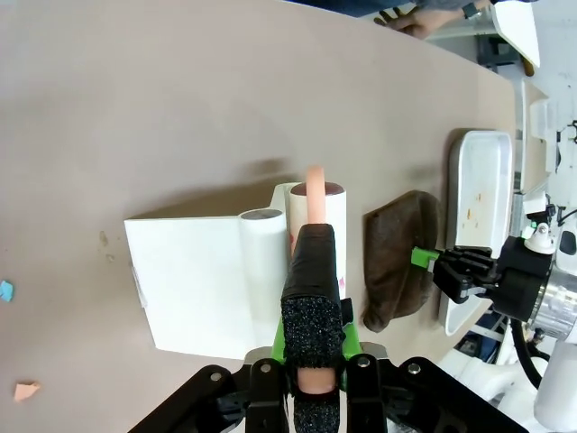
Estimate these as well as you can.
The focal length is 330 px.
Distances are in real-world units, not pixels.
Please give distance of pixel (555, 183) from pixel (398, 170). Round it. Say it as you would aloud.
Two hundred ninety-six centimetres.
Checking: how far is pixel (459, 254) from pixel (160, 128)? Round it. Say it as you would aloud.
Thirty-five centimetres.
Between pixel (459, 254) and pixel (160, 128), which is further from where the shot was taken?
Pixel (459, 254).
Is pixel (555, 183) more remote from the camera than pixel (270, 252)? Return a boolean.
True
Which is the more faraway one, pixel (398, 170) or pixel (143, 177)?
Pixel (398, 170).
